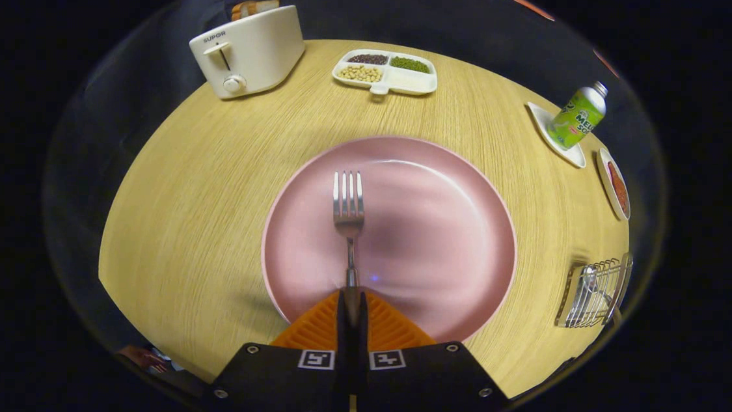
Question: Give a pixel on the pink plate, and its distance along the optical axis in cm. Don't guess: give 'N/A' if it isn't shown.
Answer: 453,181, 19.6 cm

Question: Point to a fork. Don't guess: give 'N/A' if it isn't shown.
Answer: 348,217

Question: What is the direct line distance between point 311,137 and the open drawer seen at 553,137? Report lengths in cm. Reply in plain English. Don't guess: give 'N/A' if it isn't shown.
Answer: N/A

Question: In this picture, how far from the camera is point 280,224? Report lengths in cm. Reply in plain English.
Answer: Somewhere near 15.9 cm.

